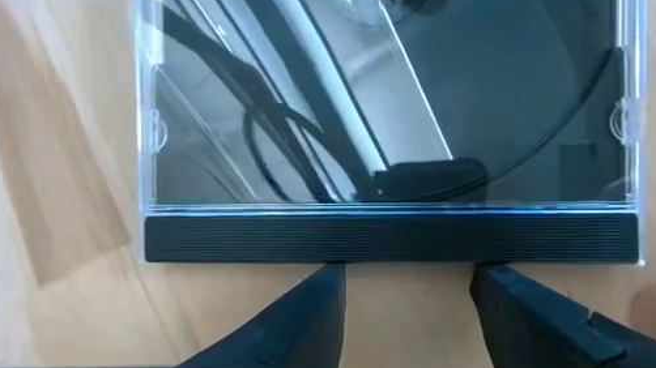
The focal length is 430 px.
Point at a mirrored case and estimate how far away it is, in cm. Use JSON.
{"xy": [392, 108], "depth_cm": 10.3}
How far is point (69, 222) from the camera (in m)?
0.109
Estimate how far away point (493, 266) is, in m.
0.100
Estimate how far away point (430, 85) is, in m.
0.103
